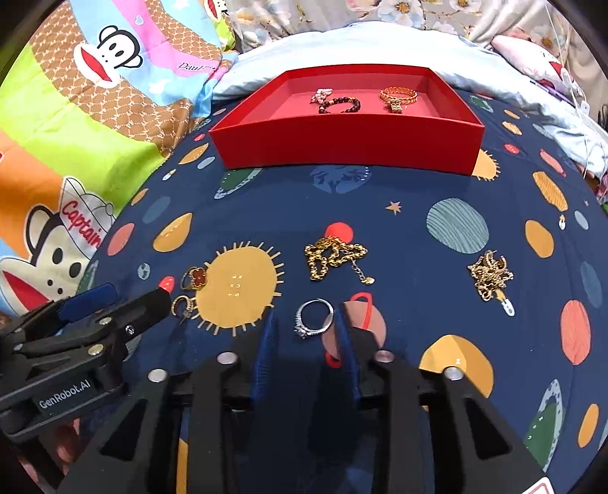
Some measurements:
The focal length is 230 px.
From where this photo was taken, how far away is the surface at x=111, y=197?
25.0 cm

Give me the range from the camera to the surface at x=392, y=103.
23.5 cm

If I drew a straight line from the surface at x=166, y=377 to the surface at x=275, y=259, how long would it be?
10.6 cm

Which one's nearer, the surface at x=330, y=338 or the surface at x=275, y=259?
The surface at x=330, y=338

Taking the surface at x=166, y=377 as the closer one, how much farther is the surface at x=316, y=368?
5.2 cm

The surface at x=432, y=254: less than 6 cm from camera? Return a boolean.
False

